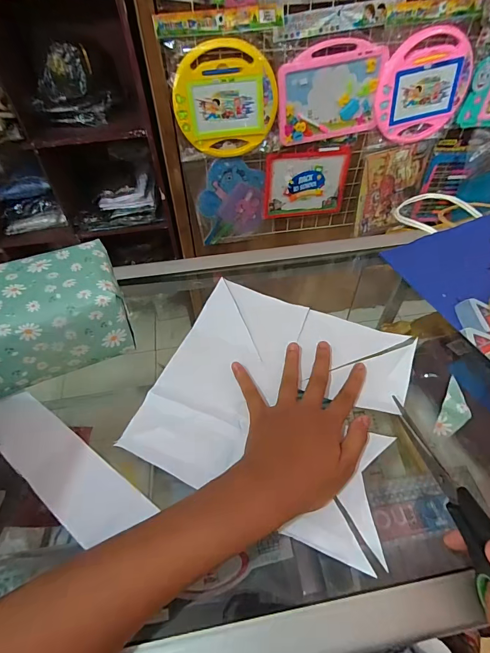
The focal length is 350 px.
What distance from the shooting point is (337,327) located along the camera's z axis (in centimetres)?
37.4

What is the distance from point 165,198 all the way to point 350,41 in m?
0.698

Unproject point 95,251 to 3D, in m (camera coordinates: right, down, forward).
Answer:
(-0.143, -0.071, 0.336)

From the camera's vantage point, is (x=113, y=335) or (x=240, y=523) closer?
(x=240, y=523)

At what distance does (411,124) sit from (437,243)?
86.6 centimetres

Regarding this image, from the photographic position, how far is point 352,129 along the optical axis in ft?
3.551

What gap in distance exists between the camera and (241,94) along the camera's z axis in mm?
961

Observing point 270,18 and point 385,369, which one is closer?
point 385,369

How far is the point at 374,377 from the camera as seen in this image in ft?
1.079

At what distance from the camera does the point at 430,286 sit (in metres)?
0.407

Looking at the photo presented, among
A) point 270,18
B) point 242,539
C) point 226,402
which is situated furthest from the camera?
point 270,18

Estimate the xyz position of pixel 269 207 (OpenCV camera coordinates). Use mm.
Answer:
(85, -424, 1252)

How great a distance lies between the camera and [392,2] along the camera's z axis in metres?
0.863

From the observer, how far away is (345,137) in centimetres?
110.6

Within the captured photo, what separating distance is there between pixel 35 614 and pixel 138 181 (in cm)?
131.2

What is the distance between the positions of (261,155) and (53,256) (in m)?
0.939

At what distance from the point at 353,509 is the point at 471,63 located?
1.259 m

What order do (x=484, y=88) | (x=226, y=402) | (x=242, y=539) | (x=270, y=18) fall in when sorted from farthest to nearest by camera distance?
(x=484, y=88), (x=270, y=18), (x=226, y=402), (x=242, y=539)

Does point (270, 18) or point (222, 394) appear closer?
point (222, 394)

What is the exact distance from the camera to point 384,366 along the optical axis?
336 mm

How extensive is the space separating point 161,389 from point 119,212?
109.8 cm

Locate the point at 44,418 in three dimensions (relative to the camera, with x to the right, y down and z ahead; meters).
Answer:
(-0.177, 0.081, 0.312)

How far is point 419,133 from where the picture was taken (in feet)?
3.663
